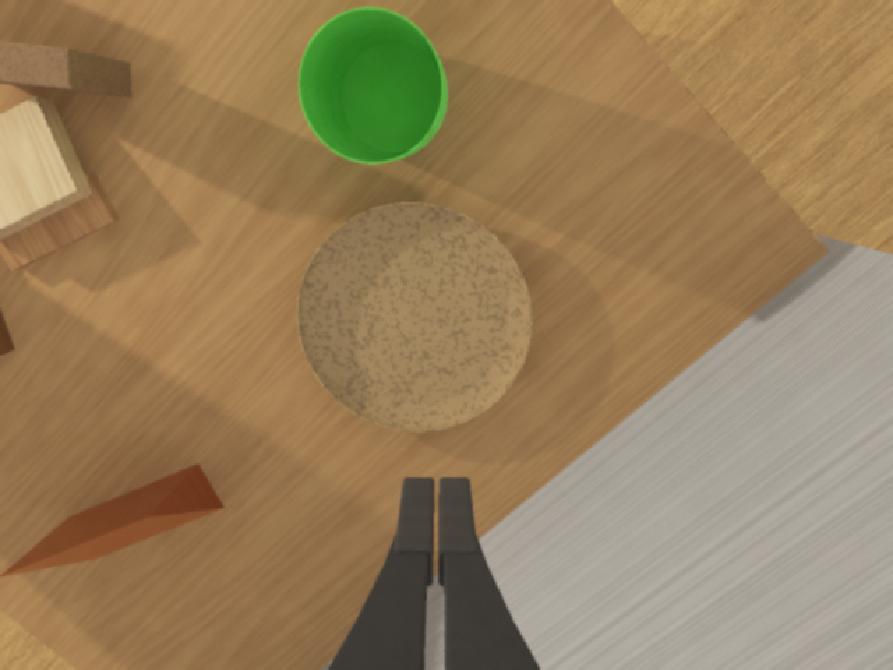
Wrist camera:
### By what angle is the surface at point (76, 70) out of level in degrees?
89

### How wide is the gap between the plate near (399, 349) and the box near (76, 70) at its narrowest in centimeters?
17.6

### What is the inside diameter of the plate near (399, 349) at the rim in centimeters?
17.7

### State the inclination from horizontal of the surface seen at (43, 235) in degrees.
0

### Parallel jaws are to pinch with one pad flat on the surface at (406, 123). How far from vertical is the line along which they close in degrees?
0

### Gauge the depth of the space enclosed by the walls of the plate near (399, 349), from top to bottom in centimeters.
1.5

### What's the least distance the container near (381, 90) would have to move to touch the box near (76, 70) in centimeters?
15.2

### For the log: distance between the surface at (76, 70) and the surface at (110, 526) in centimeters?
32.7

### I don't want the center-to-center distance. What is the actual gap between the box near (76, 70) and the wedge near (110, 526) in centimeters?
29.8

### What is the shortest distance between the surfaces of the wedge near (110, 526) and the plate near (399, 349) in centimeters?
14.4

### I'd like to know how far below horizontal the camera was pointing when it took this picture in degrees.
73

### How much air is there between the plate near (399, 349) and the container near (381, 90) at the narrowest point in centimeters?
3.2

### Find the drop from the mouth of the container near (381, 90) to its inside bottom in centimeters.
8.6

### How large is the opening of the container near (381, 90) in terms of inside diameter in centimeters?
8.4

